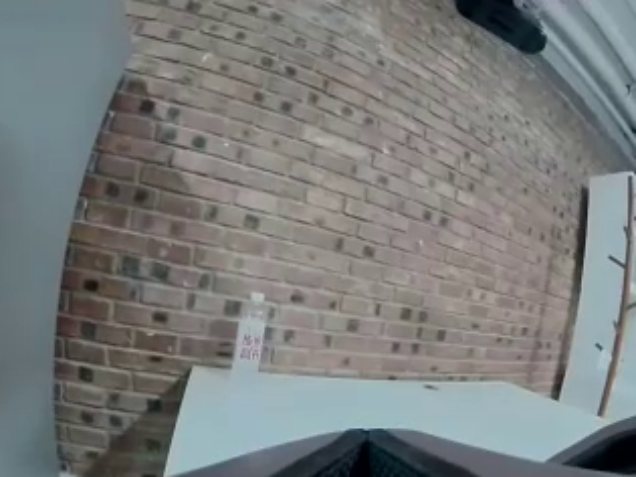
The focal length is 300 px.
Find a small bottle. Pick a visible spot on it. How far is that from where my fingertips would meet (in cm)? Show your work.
Where the fingertips would meet: pixel (379, 425), depth ≈ 11.0 cm
Small bottle: pixel (251, 330), depth ≈ 68.6 cm
Ahead = object depth − fingertip depth = 68.6 − 11.0 = 57.6 cm
Right of the fingertips ≈ -25.7 cm
Down from the fingertips ≈ 5.1 cm
Distance = √(ahead² + right² + down²) = √(57.6² + (-25.7)² + 5.1²) = 63.3 cm
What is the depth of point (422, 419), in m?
0.710
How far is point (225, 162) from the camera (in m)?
0.727
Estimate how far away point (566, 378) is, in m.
1.433
